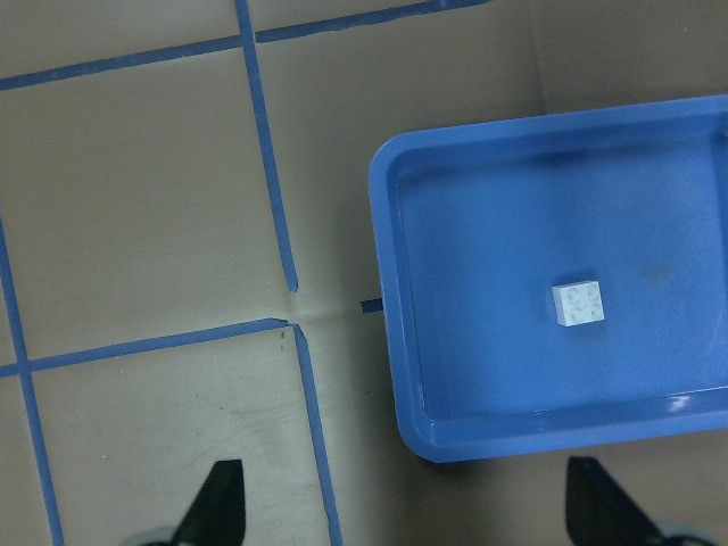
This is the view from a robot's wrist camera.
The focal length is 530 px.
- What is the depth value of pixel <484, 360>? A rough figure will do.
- 45 centimetres
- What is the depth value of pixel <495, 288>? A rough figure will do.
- 45 centimetres
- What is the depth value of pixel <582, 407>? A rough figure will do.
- 45 centimetres
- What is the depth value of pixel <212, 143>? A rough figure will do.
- 45 centimetres
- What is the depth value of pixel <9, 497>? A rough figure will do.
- 46 centimetres
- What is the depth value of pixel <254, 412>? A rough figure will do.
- 45 centimetres
